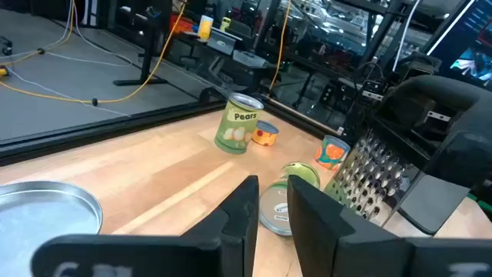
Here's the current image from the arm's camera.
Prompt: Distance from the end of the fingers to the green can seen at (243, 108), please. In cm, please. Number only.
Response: 33.2

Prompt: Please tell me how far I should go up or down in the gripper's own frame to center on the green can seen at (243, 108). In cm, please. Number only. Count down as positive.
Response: 3.9

